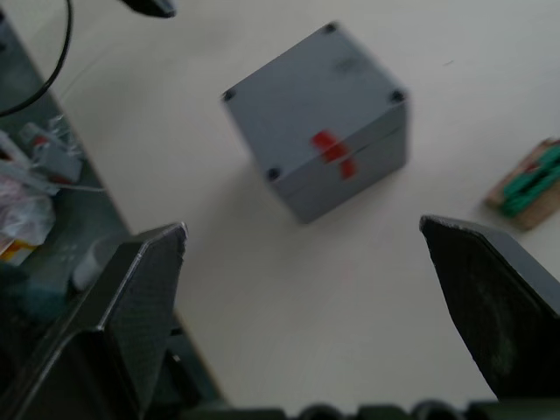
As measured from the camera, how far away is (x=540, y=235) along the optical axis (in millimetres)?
157

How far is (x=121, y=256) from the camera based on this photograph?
73 millimetres

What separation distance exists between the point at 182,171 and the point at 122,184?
60mm

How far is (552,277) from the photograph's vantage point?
0.209ft

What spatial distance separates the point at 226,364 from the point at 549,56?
25.4cm

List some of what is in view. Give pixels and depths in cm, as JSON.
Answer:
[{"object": "lid", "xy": [310, 87], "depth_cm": 17.2}]

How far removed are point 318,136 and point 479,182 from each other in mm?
91

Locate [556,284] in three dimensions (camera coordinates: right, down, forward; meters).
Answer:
(0.051, 0.014, 0.062)

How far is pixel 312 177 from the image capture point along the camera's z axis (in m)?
0.17

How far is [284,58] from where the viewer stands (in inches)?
7.34

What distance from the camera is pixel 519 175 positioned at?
0.539ft

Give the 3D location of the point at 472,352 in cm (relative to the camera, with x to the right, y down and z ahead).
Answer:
(4.5, 3.3, 7.8)

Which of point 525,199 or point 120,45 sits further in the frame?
point 120,45

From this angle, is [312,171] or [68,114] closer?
[312,171]

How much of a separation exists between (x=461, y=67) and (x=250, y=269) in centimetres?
18.0

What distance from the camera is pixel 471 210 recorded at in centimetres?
17.4

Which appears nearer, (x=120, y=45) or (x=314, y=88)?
(x=314, y=88)

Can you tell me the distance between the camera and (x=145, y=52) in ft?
1.09
